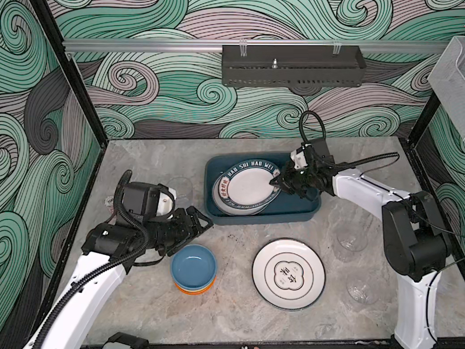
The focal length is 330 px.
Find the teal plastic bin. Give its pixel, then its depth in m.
(289, 208), 1.007 m
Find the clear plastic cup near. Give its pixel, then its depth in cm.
(363, 290), 85.1 cm
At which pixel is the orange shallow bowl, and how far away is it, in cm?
(184, 290), 80.9 cm
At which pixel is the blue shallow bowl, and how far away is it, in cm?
(191, 268), 84.0 cm
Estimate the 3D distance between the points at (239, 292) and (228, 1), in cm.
79.8
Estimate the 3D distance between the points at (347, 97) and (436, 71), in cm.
27.7
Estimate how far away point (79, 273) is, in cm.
47.8
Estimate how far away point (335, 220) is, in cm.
102.1
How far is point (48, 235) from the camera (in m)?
0.94
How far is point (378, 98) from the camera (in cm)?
117.0
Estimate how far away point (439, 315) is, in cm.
83.9
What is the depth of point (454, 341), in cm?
81.4
